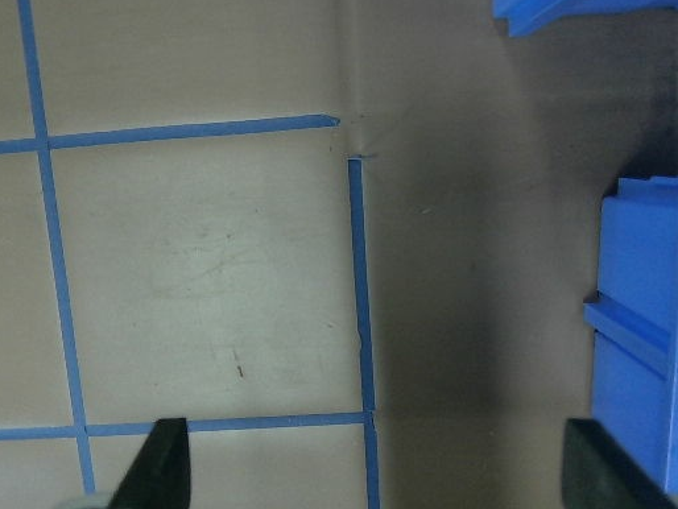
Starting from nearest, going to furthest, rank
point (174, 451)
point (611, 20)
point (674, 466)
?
point (174, 451) < point (674, 466) < point (611, 20)

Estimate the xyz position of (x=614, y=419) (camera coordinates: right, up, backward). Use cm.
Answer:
(19.8, -11.9, -45.3)

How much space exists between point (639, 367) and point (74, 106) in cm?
44.7

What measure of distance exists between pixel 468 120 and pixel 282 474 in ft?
1.061

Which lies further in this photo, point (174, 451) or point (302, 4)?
point (302, 4)

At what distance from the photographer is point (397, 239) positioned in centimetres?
47.8

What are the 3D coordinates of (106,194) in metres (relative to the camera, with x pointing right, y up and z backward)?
(-0.185, 0.048, -0.476)

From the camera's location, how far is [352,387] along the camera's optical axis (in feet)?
1.639

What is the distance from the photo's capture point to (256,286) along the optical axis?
487 mm

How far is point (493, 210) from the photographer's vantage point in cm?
47.3

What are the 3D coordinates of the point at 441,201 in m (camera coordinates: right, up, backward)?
(0.078, 0.041, -0.472)

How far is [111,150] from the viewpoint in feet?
1.543

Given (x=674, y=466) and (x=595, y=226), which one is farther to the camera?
(x=595, y=226)

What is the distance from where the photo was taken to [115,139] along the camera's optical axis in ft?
1.537

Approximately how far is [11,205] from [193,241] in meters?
0.150

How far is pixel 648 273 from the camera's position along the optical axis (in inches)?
15.62

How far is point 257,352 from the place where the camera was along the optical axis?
0.496m

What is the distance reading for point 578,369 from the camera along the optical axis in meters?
0.493

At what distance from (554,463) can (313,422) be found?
0.198 m

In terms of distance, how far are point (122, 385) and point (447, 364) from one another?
0.880ft

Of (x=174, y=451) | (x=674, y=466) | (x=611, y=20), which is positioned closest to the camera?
(x=174, y=451)

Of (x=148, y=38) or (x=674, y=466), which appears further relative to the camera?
(x=148, y=38)

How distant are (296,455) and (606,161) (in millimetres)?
338
